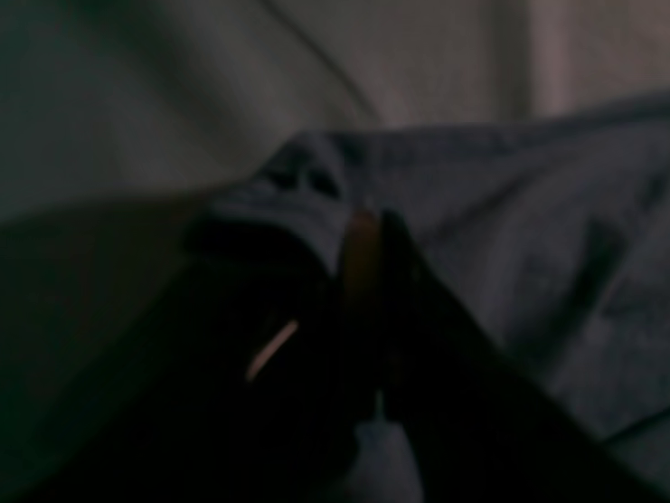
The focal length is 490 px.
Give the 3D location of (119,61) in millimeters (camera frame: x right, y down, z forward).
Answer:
(-54, -48, 129)

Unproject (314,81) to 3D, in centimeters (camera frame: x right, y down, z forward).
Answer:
(-0.6, -5.0, 14.8)

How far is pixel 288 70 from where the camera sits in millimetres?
145

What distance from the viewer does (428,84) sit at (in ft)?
0.530

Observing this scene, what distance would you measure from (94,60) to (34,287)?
5.8 centimetres

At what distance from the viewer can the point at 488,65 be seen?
0.170 metres

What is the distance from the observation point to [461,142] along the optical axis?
0.164m

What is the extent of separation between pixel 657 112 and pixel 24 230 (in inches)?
8.89

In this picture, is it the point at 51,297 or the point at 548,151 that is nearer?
the point at 51,297

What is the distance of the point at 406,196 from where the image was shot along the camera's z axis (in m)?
0.155

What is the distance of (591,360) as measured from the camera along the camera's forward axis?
177 millimetres

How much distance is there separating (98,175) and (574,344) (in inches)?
6.37

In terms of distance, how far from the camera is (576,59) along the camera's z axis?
18.4 cm

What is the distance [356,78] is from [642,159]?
0.122 m

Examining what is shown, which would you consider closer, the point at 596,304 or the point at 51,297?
the point at 51,297

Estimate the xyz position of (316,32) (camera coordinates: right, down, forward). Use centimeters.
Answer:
(-0.5, -6.4, 14.7)

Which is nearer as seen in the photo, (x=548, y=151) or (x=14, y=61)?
(x=14, y=61)

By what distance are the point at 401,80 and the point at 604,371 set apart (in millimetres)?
130

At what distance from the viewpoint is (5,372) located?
12.4cm

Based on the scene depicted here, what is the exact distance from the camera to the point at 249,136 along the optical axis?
0.465 feet

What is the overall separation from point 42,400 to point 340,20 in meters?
0.134
